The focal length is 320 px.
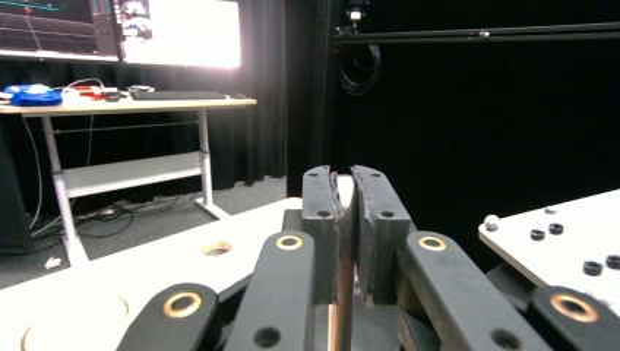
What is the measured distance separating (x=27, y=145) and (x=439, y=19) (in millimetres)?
1948

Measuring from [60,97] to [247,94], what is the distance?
1324mm

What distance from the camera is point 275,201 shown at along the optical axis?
2.301 meters

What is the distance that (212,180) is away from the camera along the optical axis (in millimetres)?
2344

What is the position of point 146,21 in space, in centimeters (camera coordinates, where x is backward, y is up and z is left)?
(-154.5, 76.2, 80.4)

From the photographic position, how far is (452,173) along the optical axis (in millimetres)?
1243

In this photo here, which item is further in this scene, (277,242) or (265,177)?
(265,177)

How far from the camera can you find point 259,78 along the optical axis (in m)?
2.375

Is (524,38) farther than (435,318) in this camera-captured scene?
Yes

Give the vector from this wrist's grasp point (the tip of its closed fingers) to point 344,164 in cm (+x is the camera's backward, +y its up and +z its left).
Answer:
(-156.6, 7.2, -16.7)

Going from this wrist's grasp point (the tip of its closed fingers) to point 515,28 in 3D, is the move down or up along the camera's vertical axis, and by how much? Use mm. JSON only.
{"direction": "up", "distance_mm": 453}

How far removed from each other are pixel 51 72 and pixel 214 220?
1.089 m

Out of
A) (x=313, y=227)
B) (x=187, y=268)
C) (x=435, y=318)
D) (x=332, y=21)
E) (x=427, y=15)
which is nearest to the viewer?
(x=435, y=318)

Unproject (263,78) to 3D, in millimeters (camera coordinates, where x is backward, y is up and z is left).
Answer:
(-2401, 745, 356)

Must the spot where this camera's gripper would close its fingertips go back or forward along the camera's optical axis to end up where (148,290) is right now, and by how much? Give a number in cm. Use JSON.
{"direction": "forward", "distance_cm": 30.6}

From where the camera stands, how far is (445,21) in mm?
1158

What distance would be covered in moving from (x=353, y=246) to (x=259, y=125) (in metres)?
2.459

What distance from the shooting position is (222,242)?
1.778 feet

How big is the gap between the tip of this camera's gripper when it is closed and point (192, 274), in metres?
0.410

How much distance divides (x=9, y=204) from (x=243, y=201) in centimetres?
124.1

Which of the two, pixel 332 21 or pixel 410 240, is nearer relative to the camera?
pixel 410 240

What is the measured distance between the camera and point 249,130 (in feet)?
7.958

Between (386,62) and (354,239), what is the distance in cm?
143.9

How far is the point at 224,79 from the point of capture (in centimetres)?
215.9

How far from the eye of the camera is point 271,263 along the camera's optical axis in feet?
0.209

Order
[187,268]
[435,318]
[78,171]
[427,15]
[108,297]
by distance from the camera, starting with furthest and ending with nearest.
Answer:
[78,171], [427,15], [187,268], [108,297], [435,318]

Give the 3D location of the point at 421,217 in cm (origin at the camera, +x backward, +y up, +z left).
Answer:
(-137.5, -17.5, -48.0)
